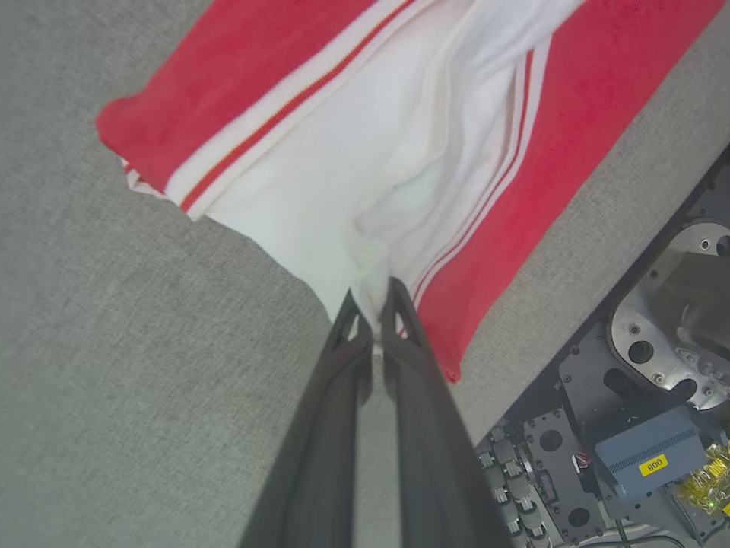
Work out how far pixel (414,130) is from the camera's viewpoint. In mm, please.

It's roughly 141 millimetres from the lens.

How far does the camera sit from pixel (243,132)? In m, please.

The camera is 0.149 metres from pixel (243,132).

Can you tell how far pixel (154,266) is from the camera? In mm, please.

175 millimetres or so.

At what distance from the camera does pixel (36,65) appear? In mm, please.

Roughly 166 millimetres.

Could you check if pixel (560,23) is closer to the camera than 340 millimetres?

yes

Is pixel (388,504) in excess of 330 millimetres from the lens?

no

